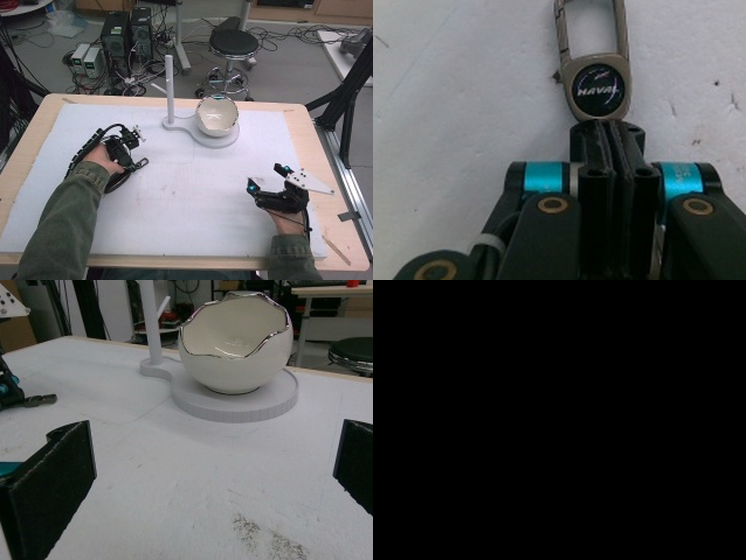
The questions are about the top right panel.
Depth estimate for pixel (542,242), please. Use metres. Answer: 0.061m
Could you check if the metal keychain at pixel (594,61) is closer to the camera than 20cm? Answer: yes
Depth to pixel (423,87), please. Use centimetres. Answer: 11.2cm
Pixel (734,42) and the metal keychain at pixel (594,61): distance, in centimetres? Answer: 5.4cm
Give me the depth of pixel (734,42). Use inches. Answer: 4.4in
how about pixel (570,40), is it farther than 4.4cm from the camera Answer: yes
